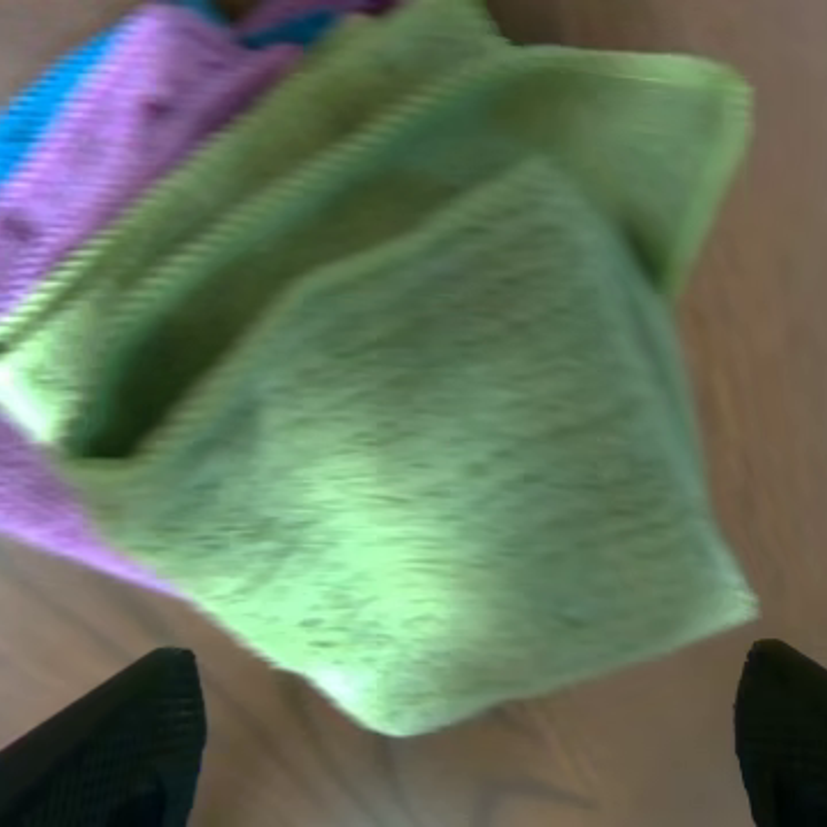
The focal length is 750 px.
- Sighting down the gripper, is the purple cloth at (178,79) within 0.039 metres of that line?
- No
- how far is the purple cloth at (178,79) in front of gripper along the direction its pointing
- 0.092 metres
